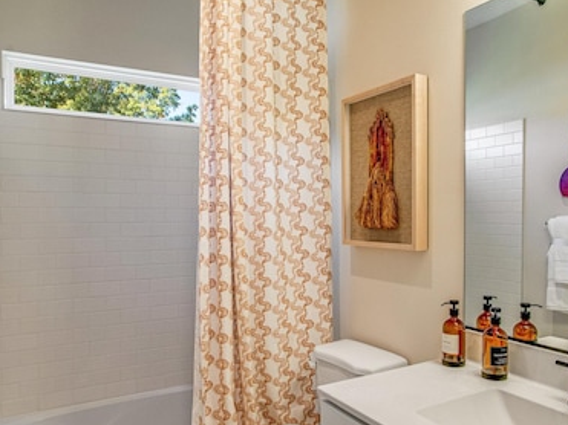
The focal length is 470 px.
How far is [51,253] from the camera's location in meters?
2.66

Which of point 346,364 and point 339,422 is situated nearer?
point 339,422

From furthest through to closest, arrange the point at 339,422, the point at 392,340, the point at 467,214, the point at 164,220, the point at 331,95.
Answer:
1. the point at 164,220
2. the point at 331,95
3. the point at 392,340
4. the point at 467,214
5. the point at 339,422

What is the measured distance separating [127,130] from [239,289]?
1.38m

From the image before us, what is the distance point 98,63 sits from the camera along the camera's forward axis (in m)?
2.76

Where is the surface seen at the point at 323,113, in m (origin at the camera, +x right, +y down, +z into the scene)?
(0.20, -0.47, 2.21)

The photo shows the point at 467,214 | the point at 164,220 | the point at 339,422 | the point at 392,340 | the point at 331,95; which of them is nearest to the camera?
the point at 339,422

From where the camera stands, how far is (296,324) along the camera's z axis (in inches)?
83.6

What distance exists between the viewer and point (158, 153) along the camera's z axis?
2935mm

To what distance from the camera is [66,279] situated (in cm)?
269

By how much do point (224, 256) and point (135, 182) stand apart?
1.14m

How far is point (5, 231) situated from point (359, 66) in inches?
77.3

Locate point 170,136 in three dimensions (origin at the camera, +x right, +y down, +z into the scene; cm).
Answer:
(-68, -46, 297)

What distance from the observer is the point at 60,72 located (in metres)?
2.76

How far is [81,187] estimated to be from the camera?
2.74 meters

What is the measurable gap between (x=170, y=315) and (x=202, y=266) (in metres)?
1.11

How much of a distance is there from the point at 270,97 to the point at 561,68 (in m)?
1.18

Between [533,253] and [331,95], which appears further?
[331,95]

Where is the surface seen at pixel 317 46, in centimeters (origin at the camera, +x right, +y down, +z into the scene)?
(17, -78, 220)

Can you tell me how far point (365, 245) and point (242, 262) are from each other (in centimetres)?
52

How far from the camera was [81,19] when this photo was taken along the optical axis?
2710mm

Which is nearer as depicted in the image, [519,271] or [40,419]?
[519,271]

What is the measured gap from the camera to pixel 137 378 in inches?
112
